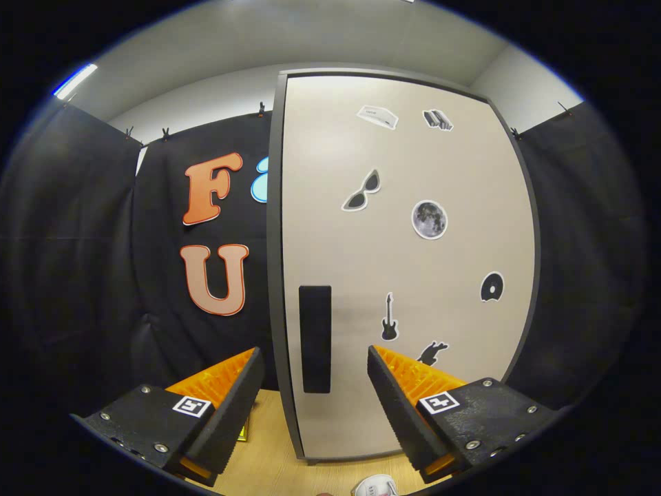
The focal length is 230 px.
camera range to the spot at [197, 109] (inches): 33.3
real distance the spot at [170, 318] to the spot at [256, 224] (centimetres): 62.5
